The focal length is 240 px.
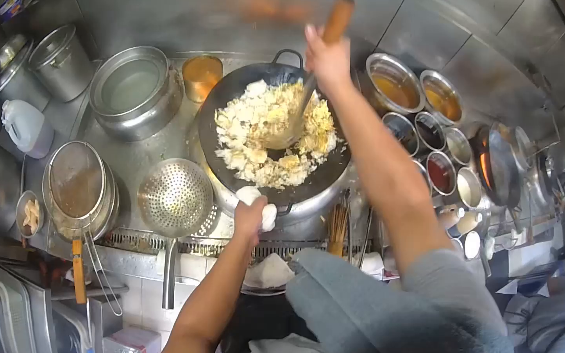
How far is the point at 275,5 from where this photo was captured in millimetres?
859

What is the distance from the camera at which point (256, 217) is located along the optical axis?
0.513 m

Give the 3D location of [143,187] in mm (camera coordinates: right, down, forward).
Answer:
(-428, 36, 654)

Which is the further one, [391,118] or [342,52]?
[391,118]

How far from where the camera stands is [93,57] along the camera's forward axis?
77.1 centimetres

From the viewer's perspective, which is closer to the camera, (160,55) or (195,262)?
(195,262)

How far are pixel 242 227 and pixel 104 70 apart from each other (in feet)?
2.661

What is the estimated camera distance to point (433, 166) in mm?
858

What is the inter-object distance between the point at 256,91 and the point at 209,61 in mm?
254

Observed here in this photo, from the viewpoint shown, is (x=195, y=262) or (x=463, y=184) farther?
(x=463, y=184)

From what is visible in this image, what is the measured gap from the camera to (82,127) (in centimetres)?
74.4

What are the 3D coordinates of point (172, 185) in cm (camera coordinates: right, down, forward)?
(-34.8, 2.9, 70.6)

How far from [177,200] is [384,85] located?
0.952 m

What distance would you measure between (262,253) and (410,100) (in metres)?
0.914

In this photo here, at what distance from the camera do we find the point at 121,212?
2.246ft

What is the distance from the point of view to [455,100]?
89.8 cm

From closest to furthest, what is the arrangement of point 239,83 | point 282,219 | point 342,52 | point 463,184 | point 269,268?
point 342,52 < point 269,268 < point 239,83 < point 282,219 < point 463,184

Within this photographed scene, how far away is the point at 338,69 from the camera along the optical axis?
1.104 feet

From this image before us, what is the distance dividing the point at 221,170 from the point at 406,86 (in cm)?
87.6

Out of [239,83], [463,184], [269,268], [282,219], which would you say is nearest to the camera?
[269,268]

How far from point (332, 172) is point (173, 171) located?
1.600ft

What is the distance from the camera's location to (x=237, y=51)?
957 millimetres

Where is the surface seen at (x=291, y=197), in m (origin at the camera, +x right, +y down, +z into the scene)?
(0.024, 0.056, 0.650)
